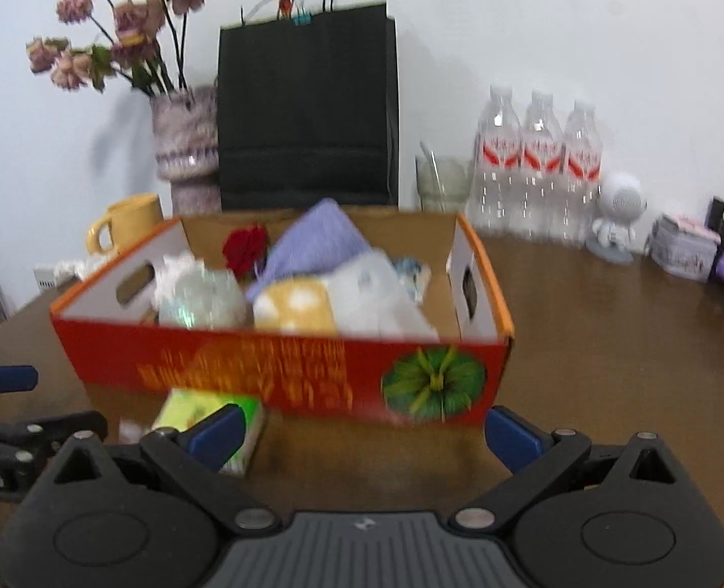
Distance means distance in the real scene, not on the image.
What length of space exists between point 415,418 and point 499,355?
6.7 centimetres

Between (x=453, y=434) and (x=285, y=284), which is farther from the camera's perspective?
(x=285, y=284)

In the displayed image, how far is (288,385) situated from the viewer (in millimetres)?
214

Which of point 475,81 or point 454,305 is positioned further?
point 475,81

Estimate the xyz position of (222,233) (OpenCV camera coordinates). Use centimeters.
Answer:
(-16.4, -7.3, 41.8)

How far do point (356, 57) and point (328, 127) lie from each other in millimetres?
102

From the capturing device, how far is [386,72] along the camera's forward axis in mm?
402

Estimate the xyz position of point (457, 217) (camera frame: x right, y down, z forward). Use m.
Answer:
(0.099, -0.080, 0.376)

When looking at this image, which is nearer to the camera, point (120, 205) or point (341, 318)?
point (341, 318)

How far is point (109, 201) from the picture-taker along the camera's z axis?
2.416ft

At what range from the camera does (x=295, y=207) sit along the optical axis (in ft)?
1.70

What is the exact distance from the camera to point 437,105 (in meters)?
0.51

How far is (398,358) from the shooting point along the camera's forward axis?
194 millimetres

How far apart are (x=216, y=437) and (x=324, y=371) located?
103mm

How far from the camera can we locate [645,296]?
376 millimetres

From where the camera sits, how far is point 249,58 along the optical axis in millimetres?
436

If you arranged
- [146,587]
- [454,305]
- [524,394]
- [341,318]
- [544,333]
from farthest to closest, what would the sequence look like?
[454,305] > [544,333] > [524,394] > [341,318] > [146,587]

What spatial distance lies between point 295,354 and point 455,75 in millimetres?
491

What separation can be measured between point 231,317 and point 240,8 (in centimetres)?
56.2

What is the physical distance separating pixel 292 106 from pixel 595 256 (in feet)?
1.58

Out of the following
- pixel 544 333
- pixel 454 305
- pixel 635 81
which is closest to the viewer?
pixel 544 333

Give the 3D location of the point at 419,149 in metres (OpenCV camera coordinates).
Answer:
(0.089, -0.227, 0.551)

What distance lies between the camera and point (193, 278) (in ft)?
0.90
